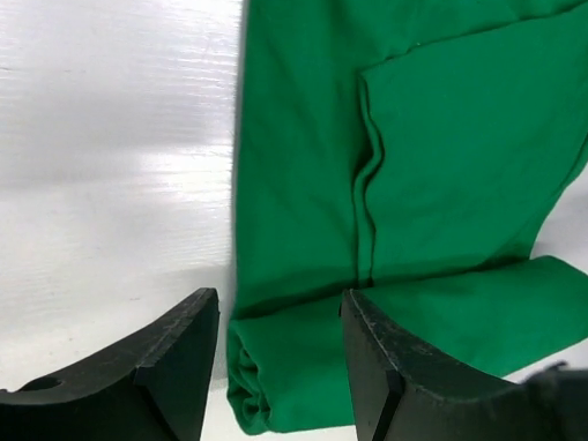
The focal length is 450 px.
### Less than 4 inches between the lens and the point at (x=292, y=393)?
No

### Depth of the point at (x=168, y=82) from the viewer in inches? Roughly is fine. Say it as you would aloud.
Seven inches

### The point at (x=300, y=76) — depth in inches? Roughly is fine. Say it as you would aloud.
Eight inches

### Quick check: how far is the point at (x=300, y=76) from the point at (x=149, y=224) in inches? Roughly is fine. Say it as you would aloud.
Four inches

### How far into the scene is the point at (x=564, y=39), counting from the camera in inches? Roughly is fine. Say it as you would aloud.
Ten inches

